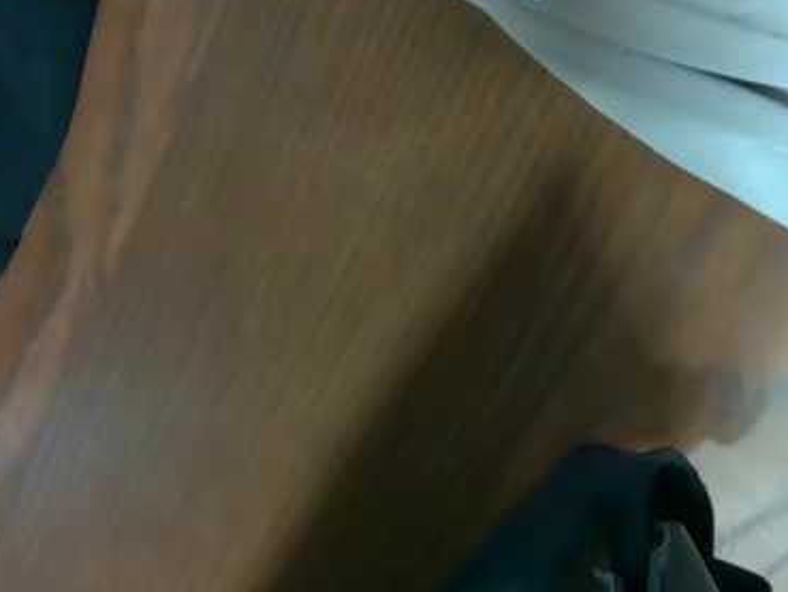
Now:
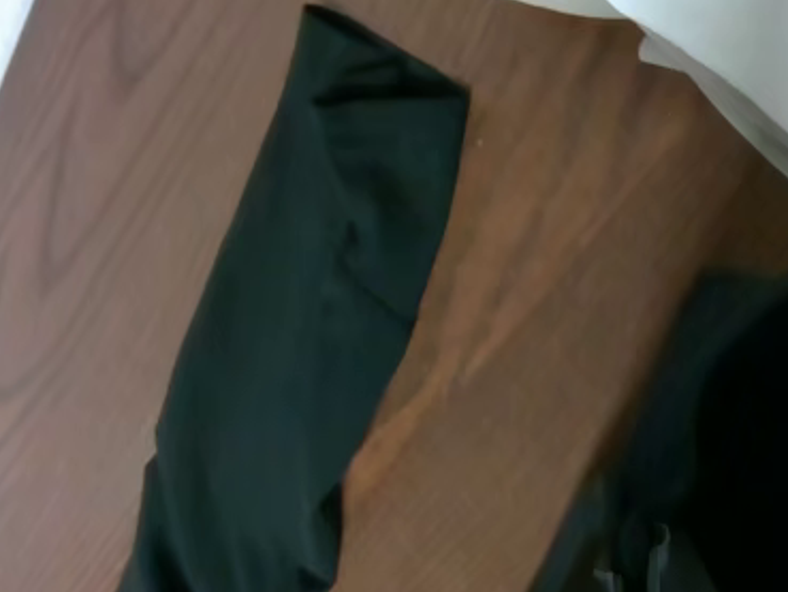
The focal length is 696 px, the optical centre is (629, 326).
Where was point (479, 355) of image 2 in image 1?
[116, 232]
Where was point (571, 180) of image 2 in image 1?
out of view
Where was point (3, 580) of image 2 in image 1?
out of view
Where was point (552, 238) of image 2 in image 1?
[157, 73]
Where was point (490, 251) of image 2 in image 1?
[91, 103]
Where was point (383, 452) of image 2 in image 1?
[42, 372]
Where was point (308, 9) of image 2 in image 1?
out of view
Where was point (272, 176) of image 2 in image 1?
out of view
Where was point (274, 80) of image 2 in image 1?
out of view
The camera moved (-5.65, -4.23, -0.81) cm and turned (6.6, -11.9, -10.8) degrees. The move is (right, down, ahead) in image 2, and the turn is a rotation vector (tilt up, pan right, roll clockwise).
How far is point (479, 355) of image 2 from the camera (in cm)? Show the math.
In image 1: (116, 232)
Lens distortion: small
With the camera's turn undone = (116, 232) rotated by (-6.6, 11.9, 10.8) degrees = (332, 249)
Disparity in x = 332 - 479 = -147 px
Pixels from centre = 332 - 629 = -297 px
Depth = (focal length * move right - pixels from centre * move ahead) / disparity = (696 * (-5.65) - (-297) * (-0.81)) / (-147) = (-3932.4 - 240.57) / (-147) = -4172.97 / (-147) = 28.4 cm
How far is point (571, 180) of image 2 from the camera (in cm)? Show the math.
In image 1: out of view, so can't triangulate
Depth ~ 25.2 cm
